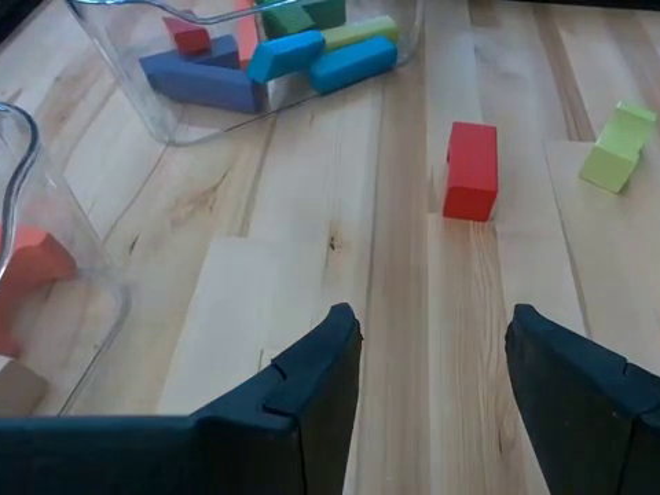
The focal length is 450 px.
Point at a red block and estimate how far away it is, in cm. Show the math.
Position in the image: (473, 179)
Edge pixels: (449, 170), (497, 174)
Span in the image = √((497 - 449)² + (174 - 170)²) = 48 px
Real span ≈ 2.9 cm
Depth = focal length × real span / span in the image = 450 × 2.9 / 48 = 27.2 cm
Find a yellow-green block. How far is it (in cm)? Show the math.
Position in the image: (611, 164)
Edge pixels: (588, 156), (630, 175)
Span in the image = √((630 - 588)² + (175 - 156)²) = 46 px
Real span ≈ 2.9 cm
Depth = focal length × real span / span in the image = 450 × 2.9 / 46 = 28.4 cm
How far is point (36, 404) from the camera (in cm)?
20.8
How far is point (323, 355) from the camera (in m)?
0.078
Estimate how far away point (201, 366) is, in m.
0.224
